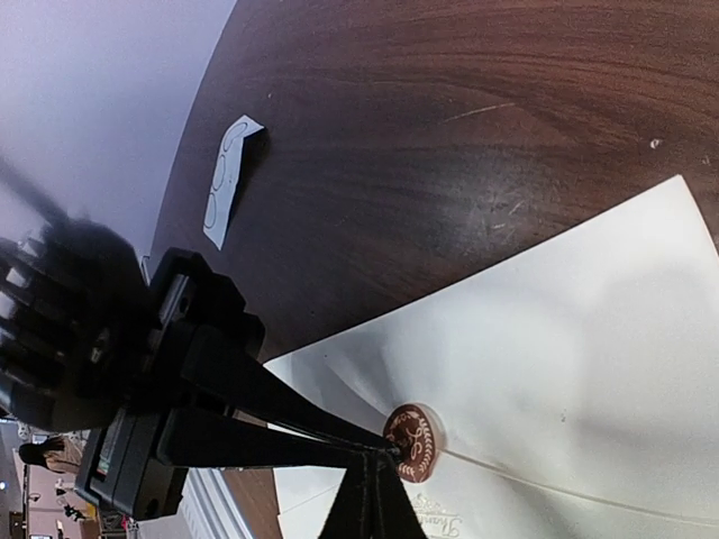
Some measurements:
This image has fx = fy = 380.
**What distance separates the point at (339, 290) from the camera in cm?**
17.6

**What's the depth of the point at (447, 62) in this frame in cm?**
14.6

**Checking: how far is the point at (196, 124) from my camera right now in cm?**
49.0

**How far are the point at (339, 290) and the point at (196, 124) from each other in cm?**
44.8

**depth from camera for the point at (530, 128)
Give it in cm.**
11.4

